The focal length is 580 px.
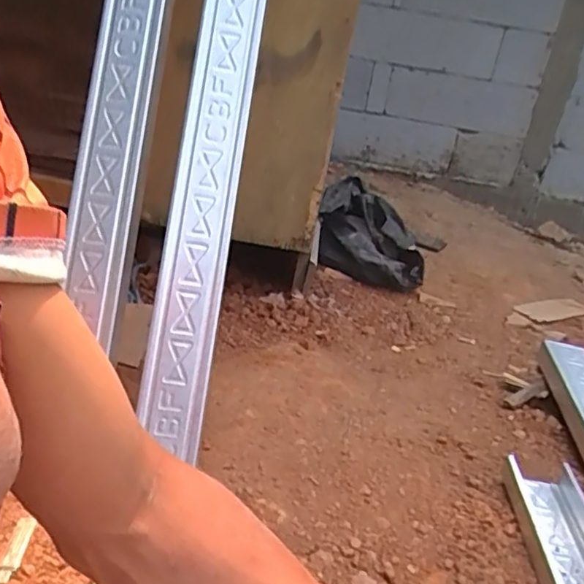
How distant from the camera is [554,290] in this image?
5.169 ft

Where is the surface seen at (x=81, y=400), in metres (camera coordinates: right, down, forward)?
(-0.092, 0.047, 0.254)

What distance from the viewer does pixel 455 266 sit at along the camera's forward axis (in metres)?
1.452

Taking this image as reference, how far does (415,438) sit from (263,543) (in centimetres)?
51.1

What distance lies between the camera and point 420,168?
2.400 metres

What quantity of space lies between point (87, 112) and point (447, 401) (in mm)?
654

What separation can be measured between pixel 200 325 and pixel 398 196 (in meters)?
1.446

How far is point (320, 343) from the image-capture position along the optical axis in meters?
1.008

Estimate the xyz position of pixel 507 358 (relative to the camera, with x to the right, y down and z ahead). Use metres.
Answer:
(0.409, 0.127, 1.105)

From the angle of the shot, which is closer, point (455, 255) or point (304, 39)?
point (304, 39)

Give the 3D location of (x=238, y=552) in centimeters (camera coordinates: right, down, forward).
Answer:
(-2.9, 14.1, 31.4)

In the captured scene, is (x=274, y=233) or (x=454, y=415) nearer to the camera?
(x=454, y=415)

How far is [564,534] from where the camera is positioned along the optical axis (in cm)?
65.7

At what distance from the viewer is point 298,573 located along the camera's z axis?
0.334 meters

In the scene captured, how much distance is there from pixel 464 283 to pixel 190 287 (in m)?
0.926

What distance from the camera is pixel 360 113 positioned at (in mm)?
2296

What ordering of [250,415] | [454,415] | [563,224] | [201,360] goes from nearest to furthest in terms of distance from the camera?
1. [201,360]
2. [250,415]
3. [454,415]
4. [563,224]

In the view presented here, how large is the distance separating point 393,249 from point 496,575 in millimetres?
826

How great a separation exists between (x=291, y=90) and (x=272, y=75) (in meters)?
0.045

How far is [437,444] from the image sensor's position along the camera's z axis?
0.788 meters

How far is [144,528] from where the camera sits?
0.298 m

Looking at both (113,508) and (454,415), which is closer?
(113,508)

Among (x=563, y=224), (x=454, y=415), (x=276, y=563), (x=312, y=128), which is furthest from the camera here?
(x=563, y=224)
